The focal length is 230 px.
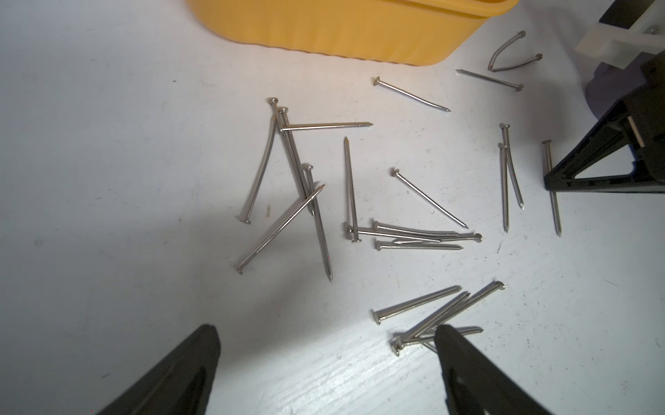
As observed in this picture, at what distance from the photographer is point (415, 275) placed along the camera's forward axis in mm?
170

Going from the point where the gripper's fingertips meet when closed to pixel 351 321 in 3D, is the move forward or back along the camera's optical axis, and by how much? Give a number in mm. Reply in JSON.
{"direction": "forward", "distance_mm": 57}

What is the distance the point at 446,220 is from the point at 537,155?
5.06 inches

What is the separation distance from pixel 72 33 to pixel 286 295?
0.665 feet

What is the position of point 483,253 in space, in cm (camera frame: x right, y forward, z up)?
(12.5, 18.9, -3.8)

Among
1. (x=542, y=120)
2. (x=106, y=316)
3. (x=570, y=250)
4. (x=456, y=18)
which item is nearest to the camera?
(x=106, y=316)

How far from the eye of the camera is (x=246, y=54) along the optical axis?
17.0cm

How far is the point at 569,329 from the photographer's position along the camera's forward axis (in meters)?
0.196

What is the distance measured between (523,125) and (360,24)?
191 millimetres

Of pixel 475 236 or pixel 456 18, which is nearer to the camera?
pixel 456 18

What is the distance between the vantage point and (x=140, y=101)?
146 mm

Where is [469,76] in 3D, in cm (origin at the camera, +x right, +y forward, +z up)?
(13.5, 22.4, 11.5)

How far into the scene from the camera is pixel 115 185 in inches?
5.29

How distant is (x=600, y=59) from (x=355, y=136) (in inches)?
7.92

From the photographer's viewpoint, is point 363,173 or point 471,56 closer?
point 363,173

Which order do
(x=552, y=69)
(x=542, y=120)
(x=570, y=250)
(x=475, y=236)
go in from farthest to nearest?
1. (x=552, y=69)
2. (x=542, y=120)
3. (x=570, y=250)
4. (x=475, y=236)

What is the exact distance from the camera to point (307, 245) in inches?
6.10

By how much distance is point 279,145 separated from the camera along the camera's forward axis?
0.536ft

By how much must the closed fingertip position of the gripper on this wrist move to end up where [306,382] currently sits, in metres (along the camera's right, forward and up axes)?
(-0.014, 0.044, -0.050)

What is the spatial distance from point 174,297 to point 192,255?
0.90 inches

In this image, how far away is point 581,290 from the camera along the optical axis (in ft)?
0.680

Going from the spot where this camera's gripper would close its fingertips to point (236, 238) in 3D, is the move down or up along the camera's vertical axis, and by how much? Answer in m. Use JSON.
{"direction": "up", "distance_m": 0.030}

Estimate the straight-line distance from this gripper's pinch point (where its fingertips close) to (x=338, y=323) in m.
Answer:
0.060

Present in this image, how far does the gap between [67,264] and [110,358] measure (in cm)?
5.1

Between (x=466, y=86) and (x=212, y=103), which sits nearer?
(x=212, y=103)

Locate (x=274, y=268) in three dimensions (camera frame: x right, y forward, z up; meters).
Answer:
(-0.035, 0.147, -0.039)

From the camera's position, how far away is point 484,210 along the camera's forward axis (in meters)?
0.197
